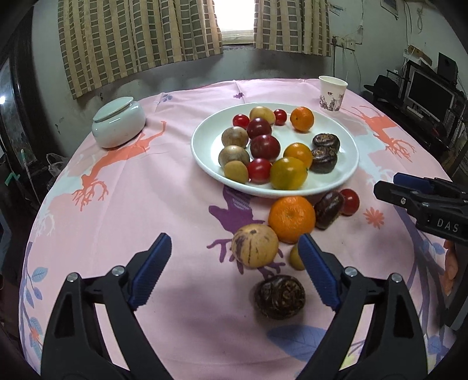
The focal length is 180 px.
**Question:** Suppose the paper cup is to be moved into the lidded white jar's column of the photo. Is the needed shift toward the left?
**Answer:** yes

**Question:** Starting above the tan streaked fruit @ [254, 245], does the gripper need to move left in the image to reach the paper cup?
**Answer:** no

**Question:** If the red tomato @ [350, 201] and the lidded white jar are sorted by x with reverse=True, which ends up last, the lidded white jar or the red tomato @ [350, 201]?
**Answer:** the lidded white jar

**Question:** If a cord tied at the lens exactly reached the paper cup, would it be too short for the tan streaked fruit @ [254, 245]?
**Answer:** no

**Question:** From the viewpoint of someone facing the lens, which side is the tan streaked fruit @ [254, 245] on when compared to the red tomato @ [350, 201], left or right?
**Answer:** right

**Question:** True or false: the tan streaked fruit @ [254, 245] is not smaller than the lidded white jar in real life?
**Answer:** false

